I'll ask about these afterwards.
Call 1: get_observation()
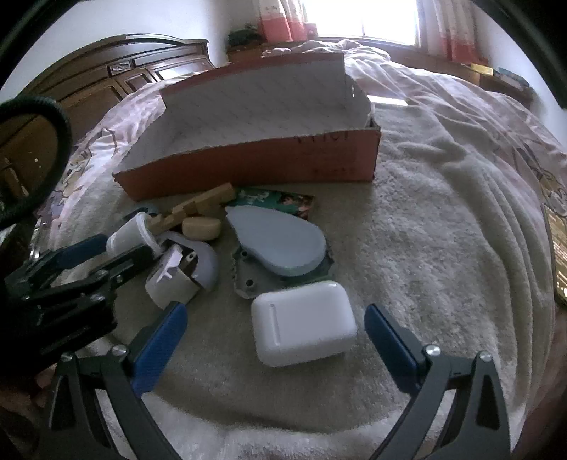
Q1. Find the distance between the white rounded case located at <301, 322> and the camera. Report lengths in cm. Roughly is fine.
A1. 10 centimeters.

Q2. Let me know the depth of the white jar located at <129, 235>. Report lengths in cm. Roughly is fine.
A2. 14 centimeters.

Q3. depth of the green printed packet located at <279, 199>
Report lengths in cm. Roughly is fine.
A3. 17 centimeters.

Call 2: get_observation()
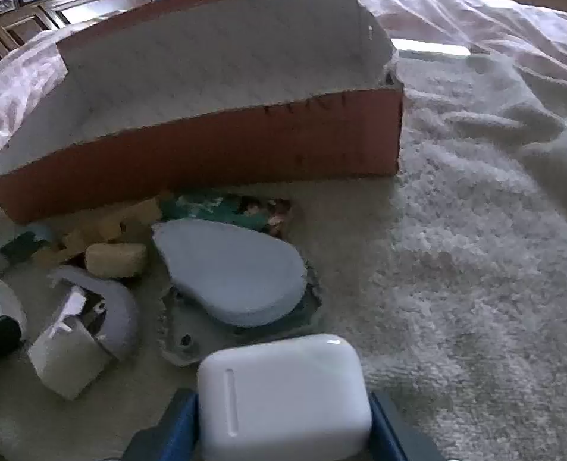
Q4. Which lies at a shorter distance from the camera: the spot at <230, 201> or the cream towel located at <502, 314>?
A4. The cream towel located at <502, 314>.

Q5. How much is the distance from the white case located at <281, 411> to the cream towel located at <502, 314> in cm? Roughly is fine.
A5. 10 centimeters.

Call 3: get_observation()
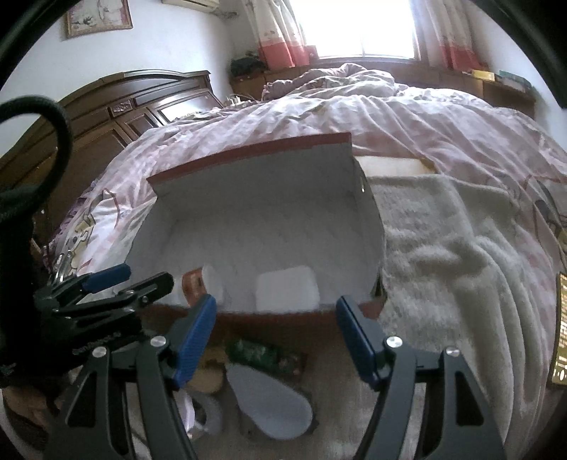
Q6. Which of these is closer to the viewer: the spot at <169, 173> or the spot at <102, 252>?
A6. The spot at <169, 173>.

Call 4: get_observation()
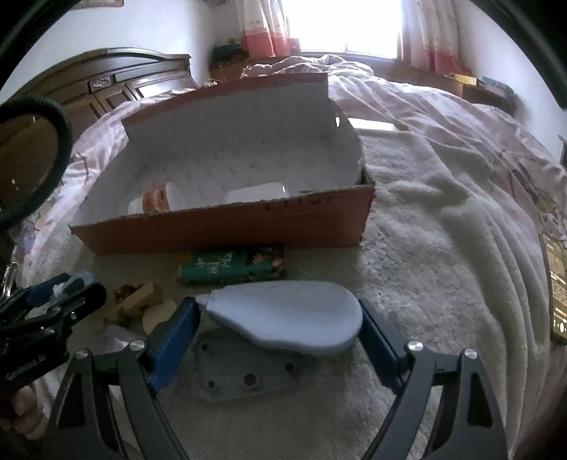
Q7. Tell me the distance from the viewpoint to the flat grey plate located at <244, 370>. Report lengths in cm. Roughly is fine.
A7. 10 centimeters.

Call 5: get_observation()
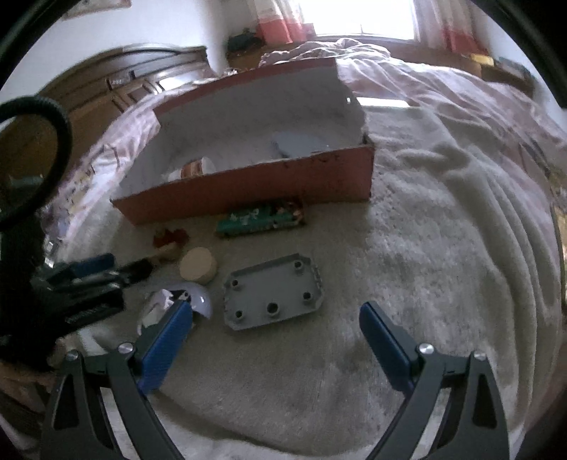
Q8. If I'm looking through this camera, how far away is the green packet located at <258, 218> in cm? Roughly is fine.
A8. 17 centimeters.

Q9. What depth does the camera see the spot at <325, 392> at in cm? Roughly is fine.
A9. 10 centimeters.

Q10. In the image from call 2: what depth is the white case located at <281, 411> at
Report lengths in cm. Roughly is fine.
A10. 10 centimeters.

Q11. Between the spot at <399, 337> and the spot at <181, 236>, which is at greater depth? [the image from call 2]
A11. The spot at <181, 236>.

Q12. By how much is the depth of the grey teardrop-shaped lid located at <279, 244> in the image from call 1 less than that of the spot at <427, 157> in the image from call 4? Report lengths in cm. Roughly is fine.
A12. 6 centimeters.

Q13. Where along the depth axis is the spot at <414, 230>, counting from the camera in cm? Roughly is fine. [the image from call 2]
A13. 16 centimeters.

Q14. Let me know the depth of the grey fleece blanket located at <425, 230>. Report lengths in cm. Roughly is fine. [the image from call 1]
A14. 14 centimeters.

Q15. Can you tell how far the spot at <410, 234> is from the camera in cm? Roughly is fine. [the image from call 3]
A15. 20 centimeters.

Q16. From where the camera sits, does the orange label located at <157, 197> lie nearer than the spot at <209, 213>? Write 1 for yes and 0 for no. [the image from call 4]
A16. 0

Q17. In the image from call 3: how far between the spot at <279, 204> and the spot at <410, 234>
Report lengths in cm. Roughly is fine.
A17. 16 centimeters.

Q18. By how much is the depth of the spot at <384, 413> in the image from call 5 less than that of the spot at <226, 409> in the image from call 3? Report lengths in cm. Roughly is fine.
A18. 6 centimeters.

